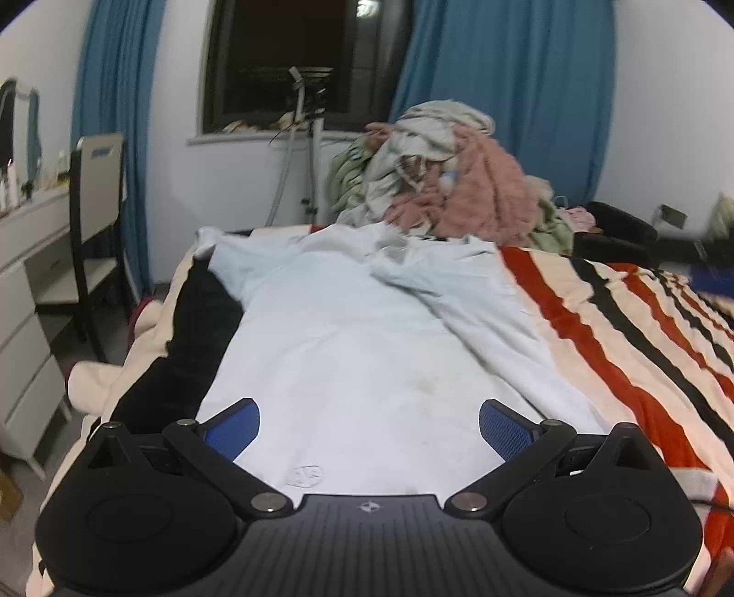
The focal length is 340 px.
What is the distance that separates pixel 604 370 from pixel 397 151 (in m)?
1.091

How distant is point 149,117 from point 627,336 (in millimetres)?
2094

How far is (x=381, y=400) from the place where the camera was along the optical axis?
316 millimetres

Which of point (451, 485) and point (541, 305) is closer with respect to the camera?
point (451, 485)

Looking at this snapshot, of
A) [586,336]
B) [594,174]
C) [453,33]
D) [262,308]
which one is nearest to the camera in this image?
[262,308]

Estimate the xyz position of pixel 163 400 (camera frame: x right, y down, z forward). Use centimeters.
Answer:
(-18.1, 7.0, 25.1)

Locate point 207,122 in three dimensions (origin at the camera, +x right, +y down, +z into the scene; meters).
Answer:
(-0.855, -1.025, 1.416)

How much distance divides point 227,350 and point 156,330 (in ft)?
0.369

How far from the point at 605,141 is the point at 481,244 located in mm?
1874

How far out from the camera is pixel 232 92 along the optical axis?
1.393 metres

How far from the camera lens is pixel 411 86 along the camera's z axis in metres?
1.383

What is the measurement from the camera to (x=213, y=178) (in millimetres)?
1506

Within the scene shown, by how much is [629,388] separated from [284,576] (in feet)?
1.695

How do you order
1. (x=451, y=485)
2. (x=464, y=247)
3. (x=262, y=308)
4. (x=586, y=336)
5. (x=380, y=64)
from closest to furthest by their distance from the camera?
(x=451, y=485)
(x=262, y=308)
(x=586, y=336)
(x=464, y=247)
(x=380, y=64)

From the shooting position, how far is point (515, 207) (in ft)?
4.038

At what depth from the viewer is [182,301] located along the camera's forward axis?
0.391 m

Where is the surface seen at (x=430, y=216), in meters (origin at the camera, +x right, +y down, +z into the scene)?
(0.230, -0.400, 1.287)

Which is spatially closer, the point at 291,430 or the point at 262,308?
the point at 291,430

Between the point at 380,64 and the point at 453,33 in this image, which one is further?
the point at 380,64

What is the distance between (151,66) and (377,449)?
1949mm

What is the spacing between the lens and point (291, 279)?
47.8cm

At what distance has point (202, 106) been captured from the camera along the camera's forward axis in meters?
1.325

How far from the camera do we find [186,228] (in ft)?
5.215
